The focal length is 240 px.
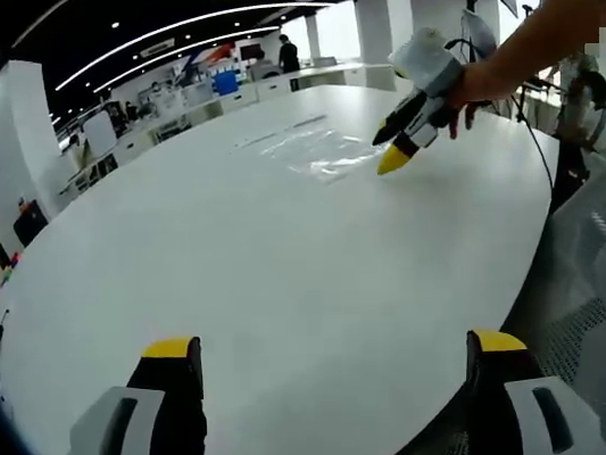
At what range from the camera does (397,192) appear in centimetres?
35.9

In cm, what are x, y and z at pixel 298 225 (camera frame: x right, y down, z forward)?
(-0.6, -0.2, 33.5)

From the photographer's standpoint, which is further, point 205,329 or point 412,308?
point 205,329

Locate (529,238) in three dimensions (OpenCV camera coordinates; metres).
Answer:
(0.292, 0.014, 0.210)

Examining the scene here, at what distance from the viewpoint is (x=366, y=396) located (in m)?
0.139

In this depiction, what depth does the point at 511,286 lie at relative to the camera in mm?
171

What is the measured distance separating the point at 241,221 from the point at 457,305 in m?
0.320

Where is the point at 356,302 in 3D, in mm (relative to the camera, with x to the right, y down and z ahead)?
(49, 69, 213)

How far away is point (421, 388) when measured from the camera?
5.15 inches

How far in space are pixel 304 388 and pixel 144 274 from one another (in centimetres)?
29.5

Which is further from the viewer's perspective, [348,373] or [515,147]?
[515,147]

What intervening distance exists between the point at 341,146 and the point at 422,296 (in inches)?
19.03

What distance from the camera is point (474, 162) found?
0.415 metres

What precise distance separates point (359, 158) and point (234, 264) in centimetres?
35.5

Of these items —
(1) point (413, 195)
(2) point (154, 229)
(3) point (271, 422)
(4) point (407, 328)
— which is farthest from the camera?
(2) point (154, 229)

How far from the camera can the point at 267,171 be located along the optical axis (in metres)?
0.538

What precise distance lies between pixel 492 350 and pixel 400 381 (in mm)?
100

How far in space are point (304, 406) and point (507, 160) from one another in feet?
2.032

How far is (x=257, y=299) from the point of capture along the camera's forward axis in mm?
239

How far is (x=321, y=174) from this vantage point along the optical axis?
465 mm

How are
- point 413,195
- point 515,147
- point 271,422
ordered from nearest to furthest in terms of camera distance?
point 271,422 < point 413,195 < point 515,147

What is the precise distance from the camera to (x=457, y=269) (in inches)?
8.33
